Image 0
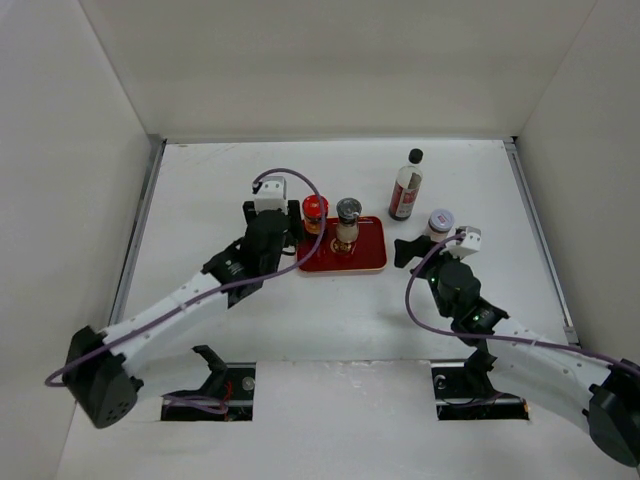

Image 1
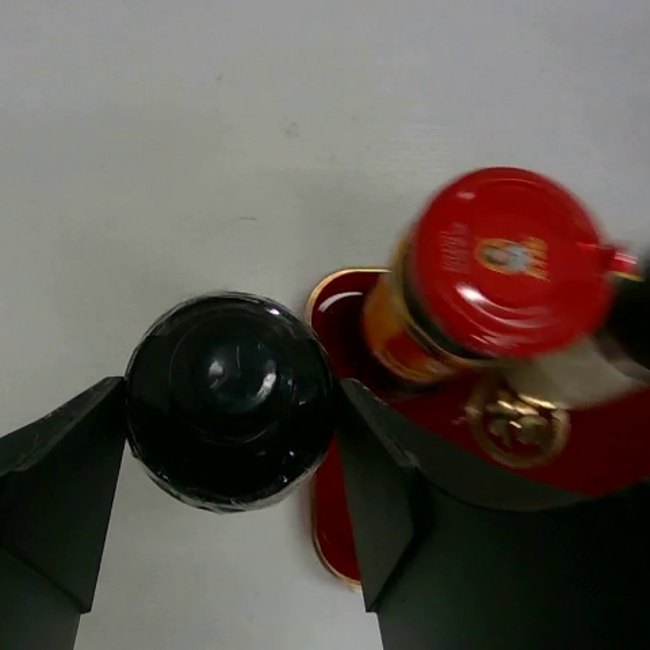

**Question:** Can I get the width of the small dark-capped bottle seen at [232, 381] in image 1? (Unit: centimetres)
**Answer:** 5.4 centimetres.

